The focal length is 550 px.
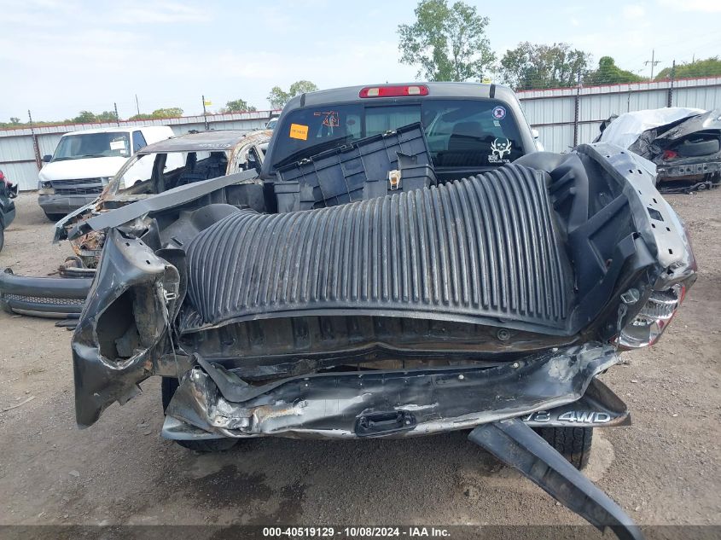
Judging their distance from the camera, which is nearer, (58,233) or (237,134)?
(58,233)

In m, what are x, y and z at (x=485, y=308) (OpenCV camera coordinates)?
(0.50, 0.15, 2.23)

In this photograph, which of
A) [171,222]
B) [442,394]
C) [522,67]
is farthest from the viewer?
[522,67]

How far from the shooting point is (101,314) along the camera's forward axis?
2201mm

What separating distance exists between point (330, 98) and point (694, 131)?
29.3ft

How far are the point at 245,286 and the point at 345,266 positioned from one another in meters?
0.46

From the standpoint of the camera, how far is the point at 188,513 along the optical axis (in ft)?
9.07

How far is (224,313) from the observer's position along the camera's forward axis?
7.89 ft

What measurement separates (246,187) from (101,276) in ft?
5.85

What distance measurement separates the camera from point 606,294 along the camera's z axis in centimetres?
214

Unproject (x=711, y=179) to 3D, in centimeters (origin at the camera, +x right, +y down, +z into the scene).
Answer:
(707, -182, 1118)

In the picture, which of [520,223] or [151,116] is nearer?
[520,223]

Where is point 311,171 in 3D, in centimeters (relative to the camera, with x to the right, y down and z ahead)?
(-35, -70, 394)

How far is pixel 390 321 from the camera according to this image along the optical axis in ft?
7.81

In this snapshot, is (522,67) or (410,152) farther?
(522,67)

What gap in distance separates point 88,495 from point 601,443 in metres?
2.83

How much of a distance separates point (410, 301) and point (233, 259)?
87 centimetres

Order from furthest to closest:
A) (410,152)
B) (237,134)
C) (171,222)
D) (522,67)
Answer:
(522,67) > (237,134) > (410,152) > (171,222)

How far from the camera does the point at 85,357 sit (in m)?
2.22

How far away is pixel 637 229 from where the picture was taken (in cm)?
205

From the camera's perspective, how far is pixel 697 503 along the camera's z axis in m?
2.56

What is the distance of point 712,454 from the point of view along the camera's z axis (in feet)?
9.52

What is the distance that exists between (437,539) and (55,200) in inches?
447
